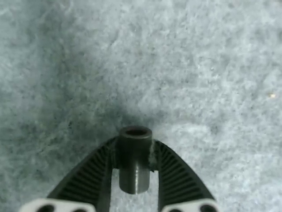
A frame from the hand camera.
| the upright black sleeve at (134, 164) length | 4 cm |
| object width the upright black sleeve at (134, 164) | 2 cm |
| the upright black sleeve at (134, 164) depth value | 10 cm |
